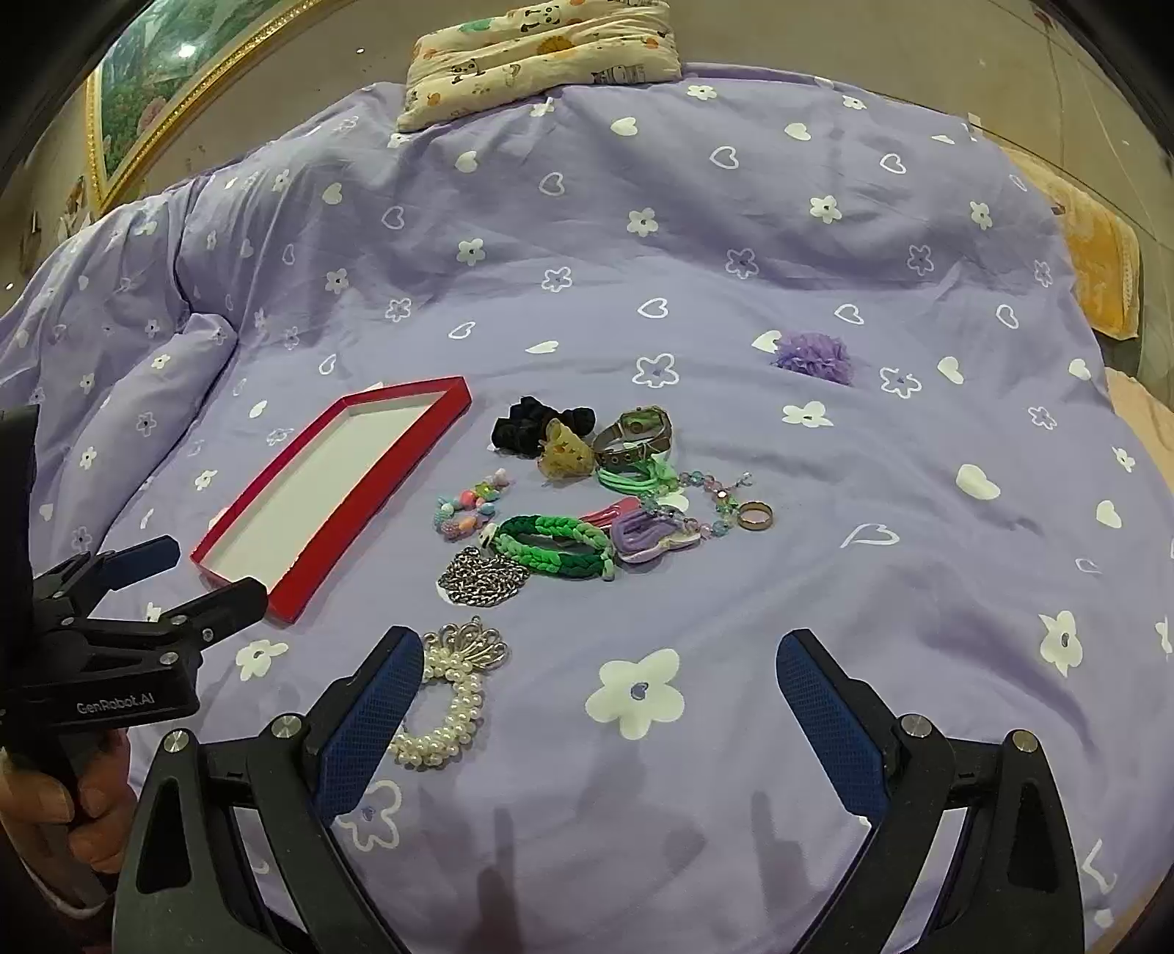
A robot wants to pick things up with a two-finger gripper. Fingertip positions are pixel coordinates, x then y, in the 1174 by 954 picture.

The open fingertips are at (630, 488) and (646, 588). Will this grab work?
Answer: Yes

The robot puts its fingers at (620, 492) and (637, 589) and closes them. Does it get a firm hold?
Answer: Yes

